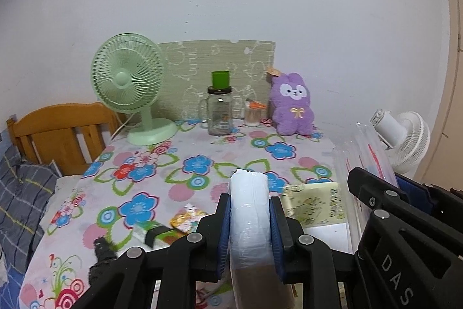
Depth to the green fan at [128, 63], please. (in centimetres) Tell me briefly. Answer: Roughly 38 cm.
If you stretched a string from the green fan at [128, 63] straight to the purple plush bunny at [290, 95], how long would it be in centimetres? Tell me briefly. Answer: About 47 cm.
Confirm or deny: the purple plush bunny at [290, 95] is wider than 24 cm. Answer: no
